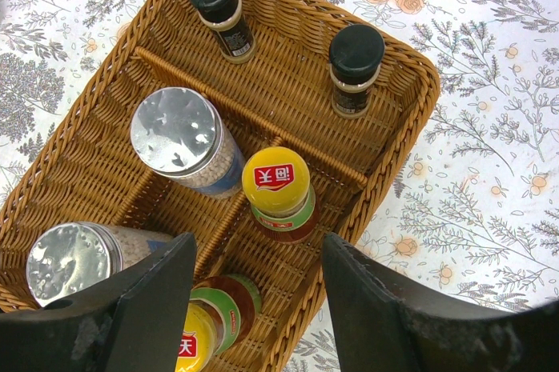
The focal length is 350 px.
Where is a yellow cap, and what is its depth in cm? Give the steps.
Position in the image: (275, 176)
Opposite edges: (246, 195), (306, 165)
Apparent size = √((306 − 246)² + (195 − 165)²) = 67 px
True size ≈ 3.2 cm
Distance from the camera = focal length × true size / apparent size = 350 × 3.2 / 67 = 16.7 cm
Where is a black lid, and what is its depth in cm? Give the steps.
Position in the image: (358, 43)
Opposite edges: (341, 81), (368, 26)
Apparent size = √((368 − 341)² + (81 − 26)²) = 61 px
True size ≈ 4.4 cm
Distance from the camera = focal length × true size / apparent size = 350 × 4.4 / 61 = 25.2 cm
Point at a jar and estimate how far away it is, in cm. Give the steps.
Position in the image: (186, 147)
Opposite edges: (174, 180), (209, 102)
Apparent size = √((209 − 174)² + (180 − 102)²) = 85 px
True size ≈ 5.5 cm
Distance from the camera = focal length × true size / apparent size = 350 × 5.5 / 85 = 22.6 cm
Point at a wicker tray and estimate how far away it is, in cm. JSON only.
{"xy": [89, 182], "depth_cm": 37.8}
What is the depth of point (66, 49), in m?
0.417
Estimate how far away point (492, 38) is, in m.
0.367
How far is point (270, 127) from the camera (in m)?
0.312
